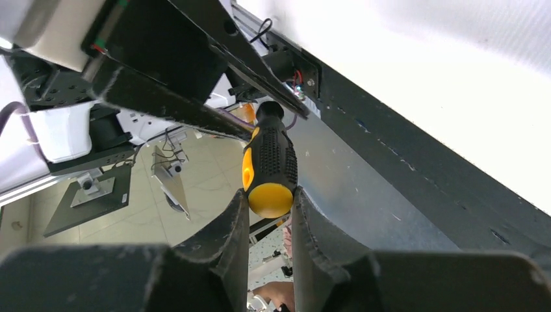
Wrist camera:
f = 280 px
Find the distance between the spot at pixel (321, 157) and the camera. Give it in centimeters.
~65.4 centimeters
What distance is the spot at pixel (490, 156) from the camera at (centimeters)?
~27.8 centimeters
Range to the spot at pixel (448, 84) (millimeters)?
~286 millimeters
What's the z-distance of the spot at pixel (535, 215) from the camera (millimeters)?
~263 millimeters
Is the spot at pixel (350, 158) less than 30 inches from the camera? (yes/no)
Yes
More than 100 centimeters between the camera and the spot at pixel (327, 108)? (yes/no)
No
